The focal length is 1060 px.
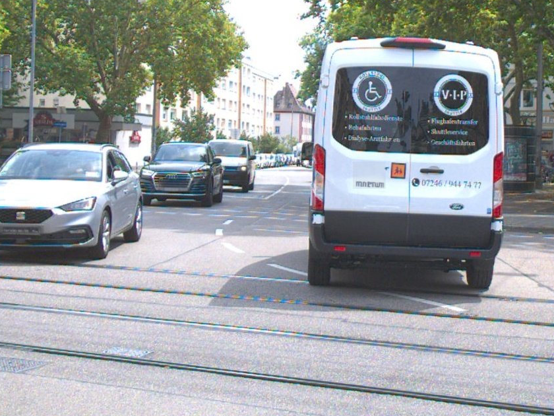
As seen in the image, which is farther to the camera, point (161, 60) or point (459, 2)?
point (161, 60)

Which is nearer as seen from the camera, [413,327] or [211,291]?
[413,327]

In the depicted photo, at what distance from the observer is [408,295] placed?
1071 centimetres

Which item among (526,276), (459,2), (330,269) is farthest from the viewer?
(459,2)

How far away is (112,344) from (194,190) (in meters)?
19.8

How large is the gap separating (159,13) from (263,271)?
5457 centimetres

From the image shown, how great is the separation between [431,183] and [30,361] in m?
4.32

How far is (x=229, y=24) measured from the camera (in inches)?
2992

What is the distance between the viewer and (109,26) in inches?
2702

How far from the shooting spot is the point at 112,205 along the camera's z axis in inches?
573

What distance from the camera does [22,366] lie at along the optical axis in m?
7.34

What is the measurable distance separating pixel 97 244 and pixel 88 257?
0.60 meters

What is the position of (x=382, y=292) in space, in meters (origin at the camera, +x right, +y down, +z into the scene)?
(1.09, 0.83, 11.00)

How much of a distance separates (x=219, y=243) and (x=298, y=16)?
27.0m

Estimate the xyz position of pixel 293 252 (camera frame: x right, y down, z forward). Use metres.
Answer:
(0.25, 0.61, 15.50)

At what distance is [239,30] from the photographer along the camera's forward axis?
75.6 m

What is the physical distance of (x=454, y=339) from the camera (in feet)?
27.4

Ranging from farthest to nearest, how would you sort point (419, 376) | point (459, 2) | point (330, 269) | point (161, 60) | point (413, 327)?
point (161, 60) → point (459, 2) → point (330, 269) → point (413, 327) → point (419, 376)

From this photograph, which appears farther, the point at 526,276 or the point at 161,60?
the point at 161,60

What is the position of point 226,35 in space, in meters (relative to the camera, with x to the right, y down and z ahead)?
(-3.27, -10.62, 68.87)

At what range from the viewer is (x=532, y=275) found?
42.7ft

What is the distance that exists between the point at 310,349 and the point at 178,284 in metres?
3.86

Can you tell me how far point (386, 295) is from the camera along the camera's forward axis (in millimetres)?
10628
